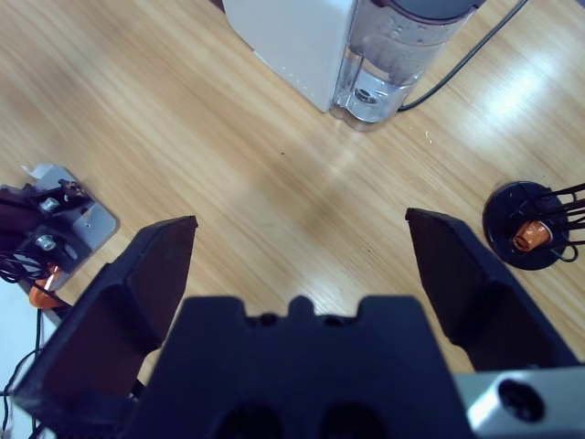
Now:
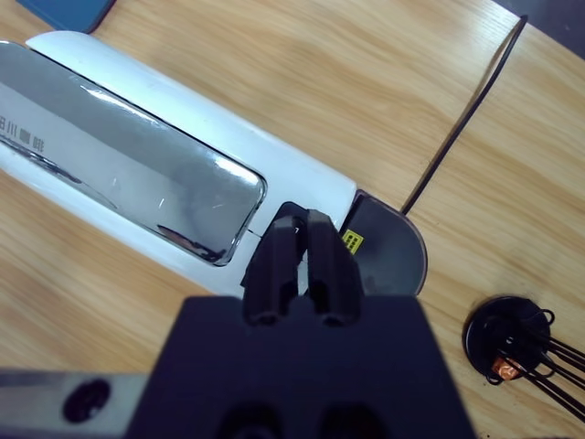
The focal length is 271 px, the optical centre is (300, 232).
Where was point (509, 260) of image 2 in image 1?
[533, 152]
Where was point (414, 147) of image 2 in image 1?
[458, 36]
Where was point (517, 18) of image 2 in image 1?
out of view
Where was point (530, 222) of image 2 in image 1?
[552, 124]
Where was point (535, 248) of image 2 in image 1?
[556, 147]
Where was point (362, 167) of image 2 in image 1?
hidden
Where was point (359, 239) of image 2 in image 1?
out of view
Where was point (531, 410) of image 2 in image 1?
[549, 316]
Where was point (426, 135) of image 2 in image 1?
[469, 30]
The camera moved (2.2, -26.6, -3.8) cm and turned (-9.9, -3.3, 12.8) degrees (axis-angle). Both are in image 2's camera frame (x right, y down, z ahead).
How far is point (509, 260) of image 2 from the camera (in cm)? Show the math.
Same point in image 1: (533, 152)
Lens distortion: small
Without the rotation = (533, 152) rotated by (9.9, 3.3, -12.8) degrees = (552, 31)
Parallax in y = 31 - 260 = -229 px
Pixels from centre = 31 - 232 = -201 px
Depth = (focal length * move down - pixels from centre * move ahead) / parallax = (271 * (-26.6) - (-201) * (-3.8)) / (-229) = (-7208.6 - 763.8) / (-229) = -7972.4 / (-229) = 34.8 cm
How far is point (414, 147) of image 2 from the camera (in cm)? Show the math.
Same point in image 1: (458, 36)
Lens distortion: small
Without the rotation = (458, 36) rotated by (9.9, 3.3, -12.8) degrees = (446, -97)
Parallax in y = -97 - 147 = -244 px
Pixels from centre = -97 - 232 = -329 px
Depth = (focal length * move down - pixels from centre * move ahead) / parallax = (271 * (-26.6) - (-329) * (-3.8)) / (-244) = (-7208.6 - 1250.2) / (-244) = -8458.8 / (-244) = 34.7 cm
